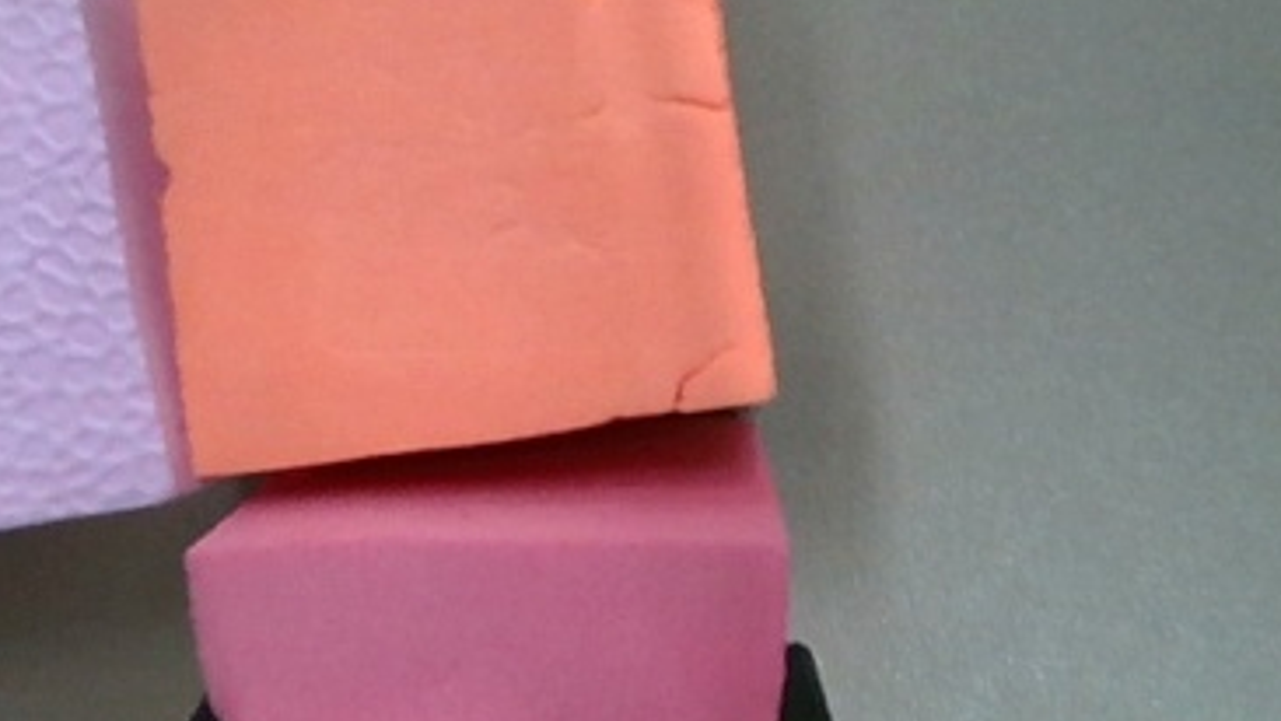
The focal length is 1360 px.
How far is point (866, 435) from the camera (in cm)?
19.6
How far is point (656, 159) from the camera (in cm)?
14.1
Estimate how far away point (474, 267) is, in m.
0.141
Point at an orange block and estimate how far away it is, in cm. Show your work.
Location: (442, 113)
Edges: (166, 205), (732, 132)
Size in pixels = sqrt((732 - 166)^2 + (205 - 132)^2) = 571 px
Actual size: about 6.0 cm
Depth = focal length * actual size / size in pixels = 1360 * 6.0 / 571 = 14.3 cm
